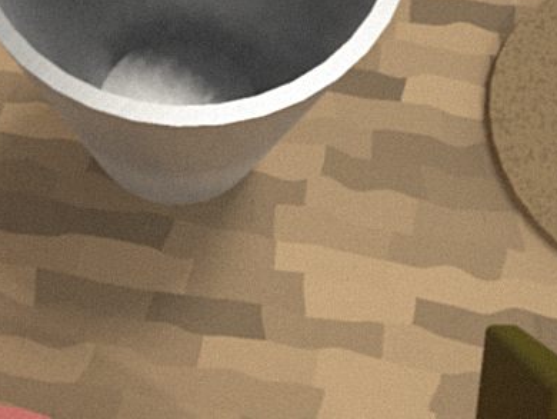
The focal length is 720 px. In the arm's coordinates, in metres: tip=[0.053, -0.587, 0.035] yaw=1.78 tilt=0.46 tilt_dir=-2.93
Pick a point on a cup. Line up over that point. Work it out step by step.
Cup: at (184, 22)
Spot straight below the gripper: (162, 379)
Error right in the image: about 0.003 m
Error up in the image: about 0.096 m
Image right, in the arm's axes = (cos(yaw), sin(yaw)) = (cos(1.78), sin(1.78)) = (-0.208, 0.978)
Image up, in the arm's axes = (-sin(yaw), cos(yaw)) = (-0.978, -0.208)
Move = error right * image right + error up * image up = 0.003 * (-0.208, 0.978) + 0.096 * (-0.978, -0.208) = (-0.095, -0.017) m
Target = tip + move = (0.053, -0.587) + (-0.095, -0.017) = (-0.042, -0.604) m
Distance to move = sqrt((-0.095)^2 + (-0.017)^2) = 0.097 m
Already lined up (within 0.02 m)? 0.097 >= 0.02, so no
